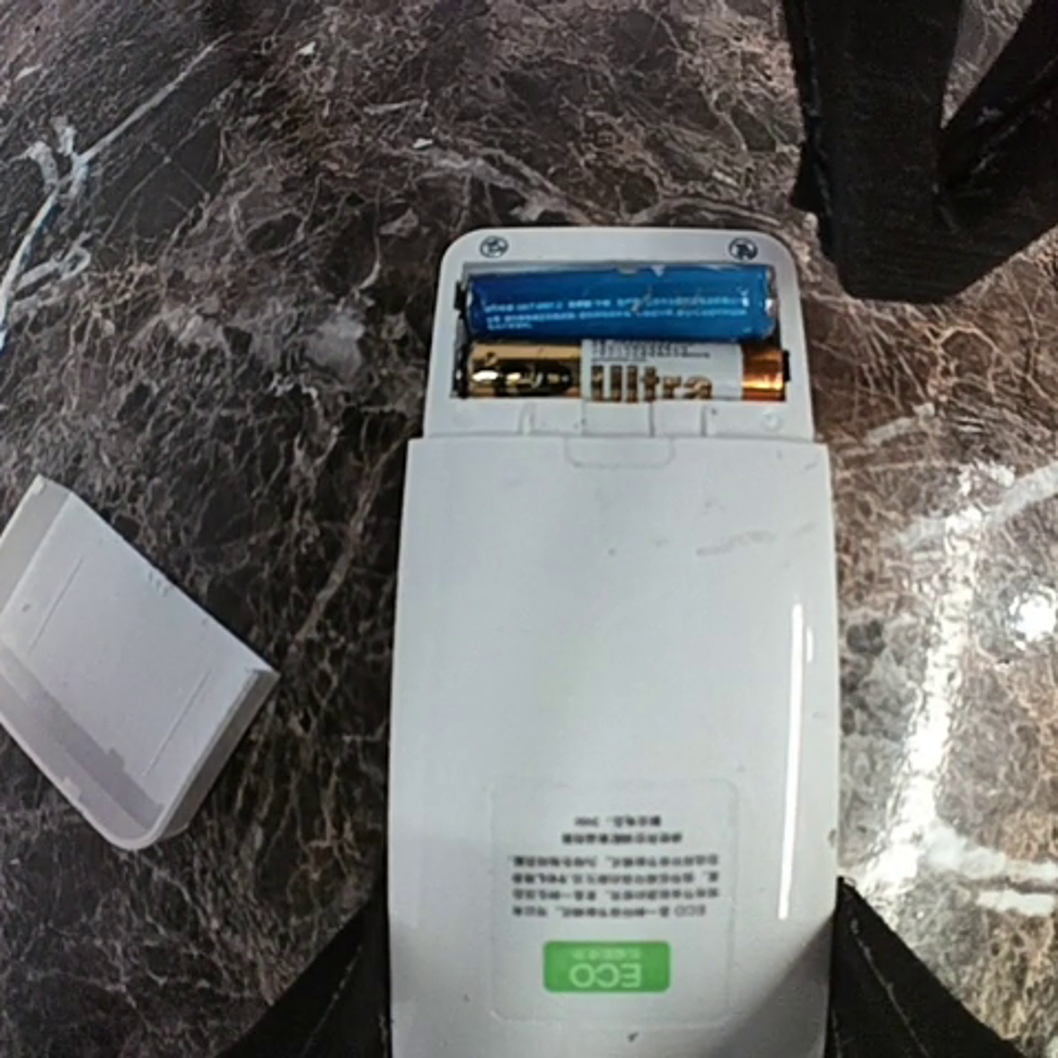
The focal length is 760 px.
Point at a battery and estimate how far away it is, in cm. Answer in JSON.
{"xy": [664, 303], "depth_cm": 9.9}
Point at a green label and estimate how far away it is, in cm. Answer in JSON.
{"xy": [576, 964], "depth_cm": 7.8}
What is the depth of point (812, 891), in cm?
7.8
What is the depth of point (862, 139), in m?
0.059
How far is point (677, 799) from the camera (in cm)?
8.2
